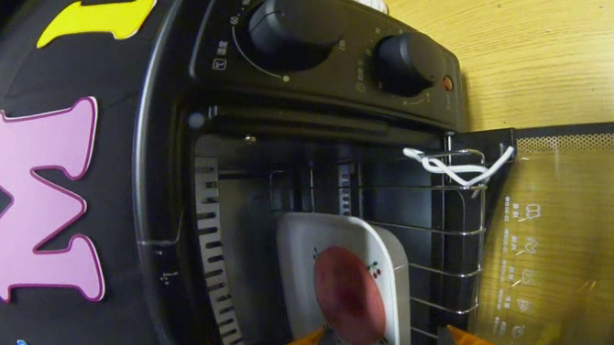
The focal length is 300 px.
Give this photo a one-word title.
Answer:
Oven
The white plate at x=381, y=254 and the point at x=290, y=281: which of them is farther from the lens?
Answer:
point at x=290, y=281
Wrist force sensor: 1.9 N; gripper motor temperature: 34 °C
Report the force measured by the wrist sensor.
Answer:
1.9 N
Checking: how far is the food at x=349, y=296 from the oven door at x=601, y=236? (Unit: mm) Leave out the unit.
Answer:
165
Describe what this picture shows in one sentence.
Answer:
An open black toaster oven on a wooden surface holds a white dish with a reddish oval object on it, next to a wire rack and some colourful letters on a dark surface.
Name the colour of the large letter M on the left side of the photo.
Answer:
Pink
